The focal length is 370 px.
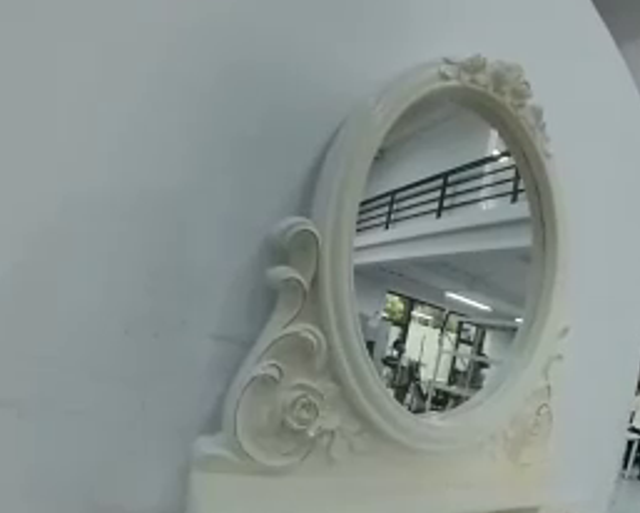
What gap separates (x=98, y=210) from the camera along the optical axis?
450 mm

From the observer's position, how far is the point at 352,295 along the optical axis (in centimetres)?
48.6

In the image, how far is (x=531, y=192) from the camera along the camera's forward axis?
710 mm

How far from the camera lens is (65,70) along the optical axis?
0.45 m

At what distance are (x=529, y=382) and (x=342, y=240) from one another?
0.47 m

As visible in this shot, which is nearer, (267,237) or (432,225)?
(267,237)

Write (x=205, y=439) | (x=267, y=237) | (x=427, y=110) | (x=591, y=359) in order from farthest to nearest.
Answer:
(x=591, y=359) > (x=427, y=110) > (x=267, y=237) > (x=205, y=439)

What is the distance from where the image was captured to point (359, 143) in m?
0.51

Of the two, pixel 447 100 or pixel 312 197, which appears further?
pixel 447 100

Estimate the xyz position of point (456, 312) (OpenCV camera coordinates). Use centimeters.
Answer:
(23.7, 9.3, 61.9)

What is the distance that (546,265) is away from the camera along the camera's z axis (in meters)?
0.69

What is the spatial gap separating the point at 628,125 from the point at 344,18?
1.00 metres

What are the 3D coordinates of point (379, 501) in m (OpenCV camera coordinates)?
(0.071, 0.311, 0.406)

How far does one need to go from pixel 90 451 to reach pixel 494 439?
64.8 centimetres

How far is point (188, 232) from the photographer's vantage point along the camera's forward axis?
484 mm

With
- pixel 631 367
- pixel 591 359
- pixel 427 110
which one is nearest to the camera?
pixel 427 110

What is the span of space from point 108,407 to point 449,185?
0.62 m

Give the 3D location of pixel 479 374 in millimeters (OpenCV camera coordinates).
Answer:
(294, 212, 626)

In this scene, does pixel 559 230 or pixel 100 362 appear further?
pixel 559 230

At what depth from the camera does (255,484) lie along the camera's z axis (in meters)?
0.40

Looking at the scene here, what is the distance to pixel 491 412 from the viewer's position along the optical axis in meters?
0.58

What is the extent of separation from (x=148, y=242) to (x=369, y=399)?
0.35 m

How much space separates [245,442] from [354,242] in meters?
0.29
